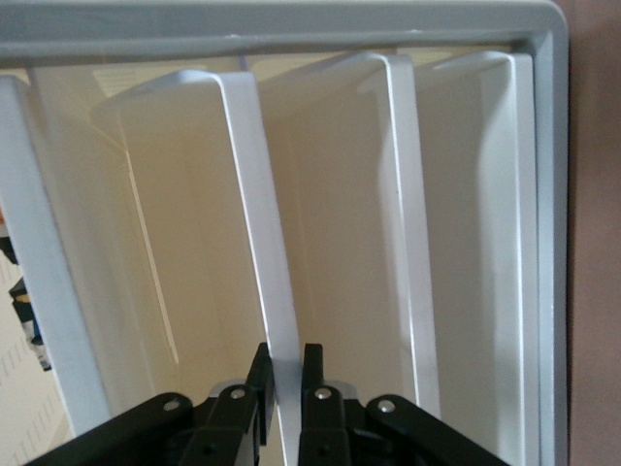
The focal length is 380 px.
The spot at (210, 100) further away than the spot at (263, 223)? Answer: Yes.
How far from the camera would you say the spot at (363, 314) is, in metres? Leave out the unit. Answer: 0.21
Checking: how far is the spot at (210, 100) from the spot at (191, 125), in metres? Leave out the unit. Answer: 0.10
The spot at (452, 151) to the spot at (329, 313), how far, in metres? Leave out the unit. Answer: 0.13
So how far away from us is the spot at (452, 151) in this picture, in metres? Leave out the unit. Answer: 0.21
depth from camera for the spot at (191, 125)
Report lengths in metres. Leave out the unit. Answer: 0.25
